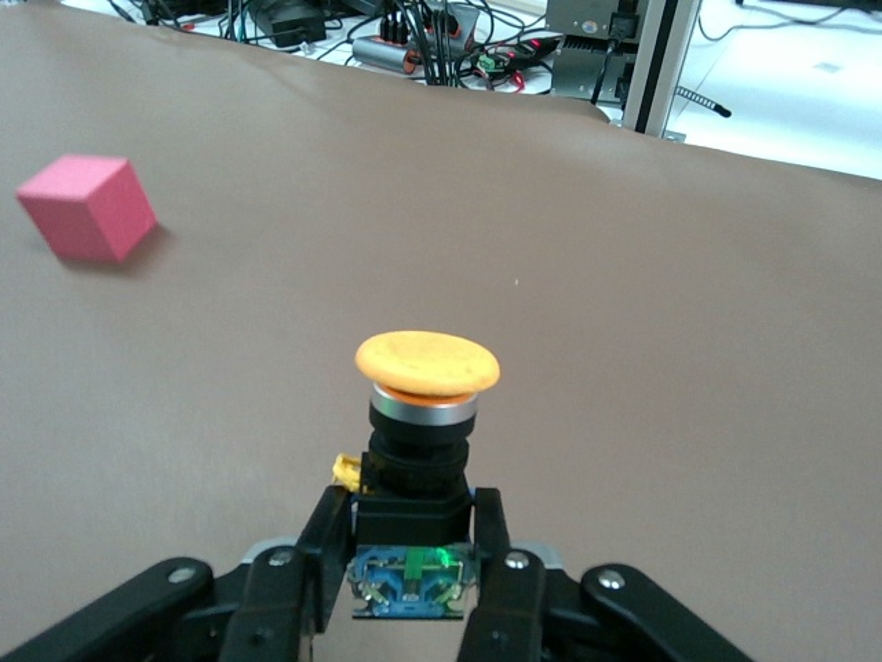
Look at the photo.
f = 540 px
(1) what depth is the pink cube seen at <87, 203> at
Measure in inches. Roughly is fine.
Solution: 15 in
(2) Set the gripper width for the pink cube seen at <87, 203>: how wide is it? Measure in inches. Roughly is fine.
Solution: 3 in
